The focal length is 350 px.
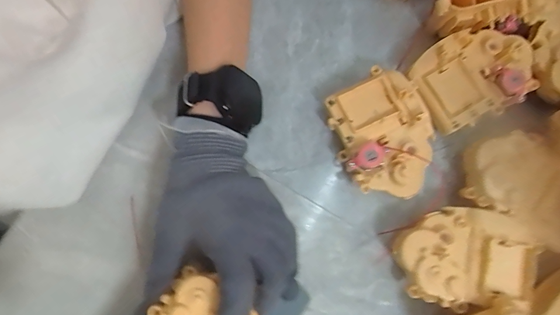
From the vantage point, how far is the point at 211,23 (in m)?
0.267

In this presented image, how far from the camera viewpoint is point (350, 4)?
0.330m

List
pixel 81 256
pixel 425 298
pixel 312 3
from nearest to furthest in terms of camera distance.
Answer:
pixel 425 298 < pixel 81 256 < pixel 312 3

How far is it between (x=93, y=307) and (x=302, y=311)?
0.544ft

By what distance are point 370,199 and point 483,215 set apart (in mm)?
83

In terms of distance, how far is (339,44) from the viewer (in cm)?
32.3

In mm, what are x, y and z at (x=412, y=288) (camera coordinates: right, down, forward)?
(99, 98, 262)

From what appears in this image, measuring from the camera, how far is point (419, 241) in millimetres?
257

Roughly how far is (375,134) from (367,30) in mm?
112

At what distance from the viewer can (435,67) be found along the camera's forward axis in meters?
0.284

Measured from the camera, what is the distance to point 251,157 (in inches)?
11.85

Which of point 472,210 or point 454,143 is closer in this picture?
point 472,210

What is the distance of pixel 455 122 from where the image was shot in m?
0.278

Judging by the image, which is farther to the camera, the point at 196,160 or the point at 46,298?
the point at 46,298

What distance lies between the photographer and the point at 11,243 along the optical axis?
0.943 ft

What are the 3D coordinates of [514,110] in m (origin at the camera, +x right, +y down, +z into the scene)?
(0.194, -0.039, 0.290)

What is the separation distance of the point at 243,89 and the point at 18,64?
139 millimetres

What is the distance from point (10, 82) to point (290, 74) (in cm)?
19.9

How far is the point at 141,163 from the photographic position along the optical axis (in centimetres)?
30.1

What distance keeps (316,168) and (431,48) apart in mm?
137

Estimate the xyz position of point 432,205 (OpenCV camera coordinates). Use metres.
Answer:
(0.126, 0.039, 0.289)

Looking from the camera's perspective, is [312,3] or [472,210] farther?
[312,3]

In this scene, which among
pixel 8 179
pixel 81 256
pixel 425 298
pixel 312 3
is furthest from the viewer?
pixel 312 3
